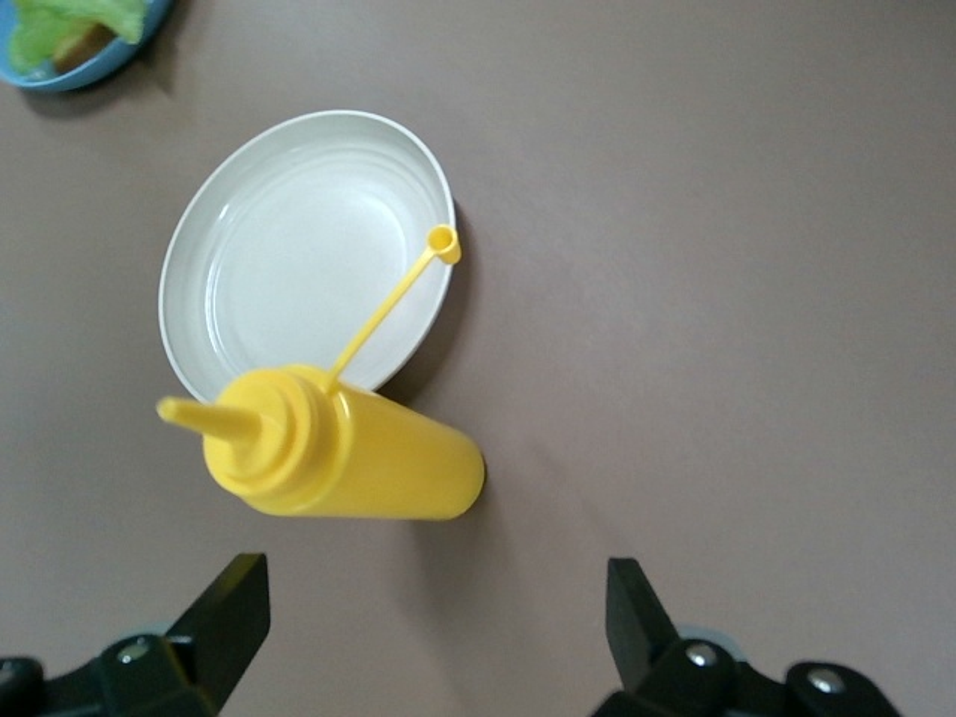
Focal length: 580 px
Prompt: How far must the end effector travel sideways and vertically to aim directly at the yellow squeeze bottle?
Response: 3.9 cm left, 3.8 cm up

